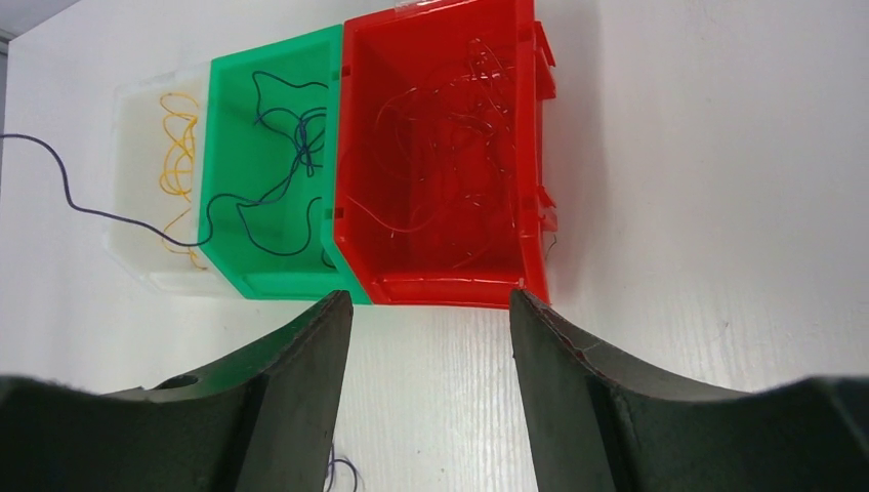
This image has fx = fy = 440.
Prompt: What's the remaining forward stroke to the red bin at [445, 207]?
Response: 0.142 meters.

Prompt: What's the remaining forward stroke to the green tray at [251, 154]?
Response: 0.199 meters.

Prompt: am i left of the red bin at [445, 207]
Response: Yes.

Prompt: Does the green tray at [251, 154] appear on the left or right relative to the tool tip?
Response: Left.

